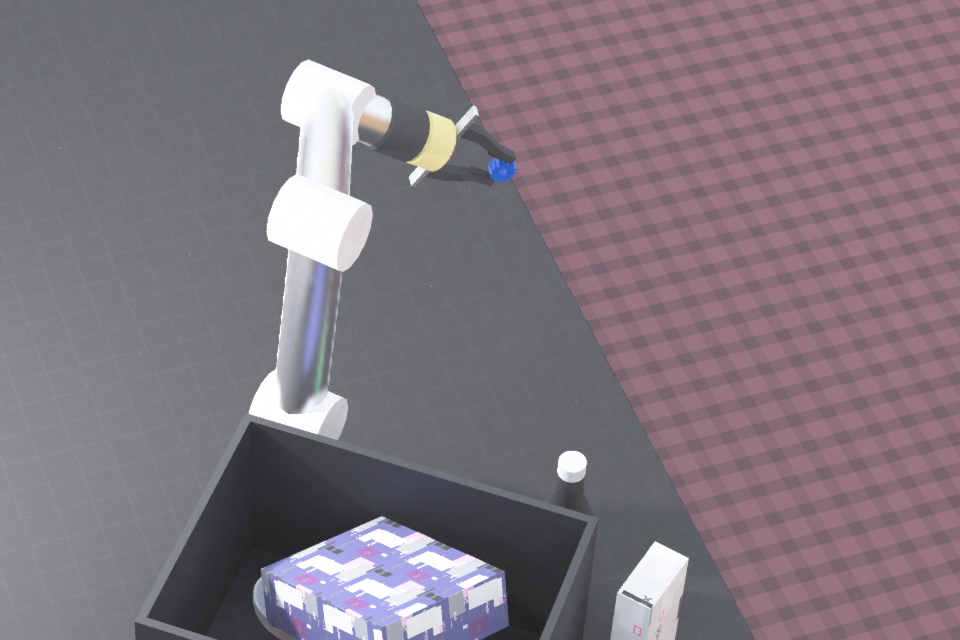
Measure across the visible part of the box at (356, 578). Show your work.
Actual span: about 25.8 cm
Edges: (262, 578), (504, 578)
Apparent span = 504 - 262 = 242 px
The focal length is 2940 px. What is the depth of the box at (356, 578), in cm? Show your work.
Depth = focal length * actual span / apparent span = 2940 * 25.8 / 242 = 313.4 cm
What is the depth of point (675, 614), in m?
3.184
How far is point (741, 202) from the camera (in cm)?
500.2
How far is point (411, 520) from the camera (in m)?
3.193
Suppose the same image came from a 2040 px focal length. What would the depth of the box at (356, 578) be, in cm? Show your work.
Depth = focal length * actual span / apparent span = 2040 * 25.8 / 242 = 217.5 cm
